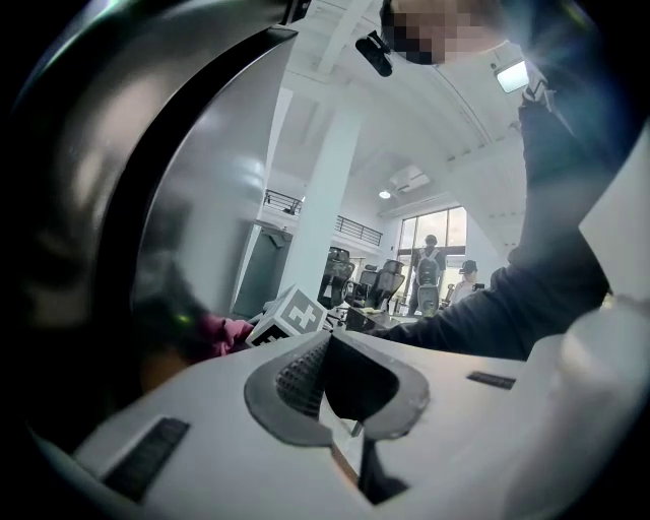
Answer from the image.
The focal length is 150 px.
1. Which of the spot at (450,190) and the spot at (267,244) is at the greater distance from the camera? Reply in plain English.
Of the spot at (450,190) and the spot at (267,244), the more distant from the viewpoint is the spot at (450,190).
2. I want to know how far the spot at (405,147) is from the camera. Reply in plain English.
The distance between the lens and the spot at (405,147) is 1.407 m.
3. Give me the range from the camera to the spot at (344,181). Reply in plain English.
Measured from the camera, the spot at (344,181) is 0.921 m away.
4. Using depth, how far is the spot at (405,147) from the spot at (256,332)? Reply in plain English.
Between the spot at (405,147) and the spot at (256,332), the distance is 2.034 m.
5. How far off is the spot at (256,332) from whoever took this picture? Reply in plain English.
From where the picture was taken, the spot at (256,332) is about 0.153 m away.
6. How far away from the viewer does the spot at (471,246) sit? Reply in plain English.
Relative to the camera, the spot at (471,246) sits at a depth of 3.694 m.
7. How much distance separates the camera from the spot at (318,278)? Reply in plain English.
From the lens, the spot at (318,278) is about 0.866 m away.
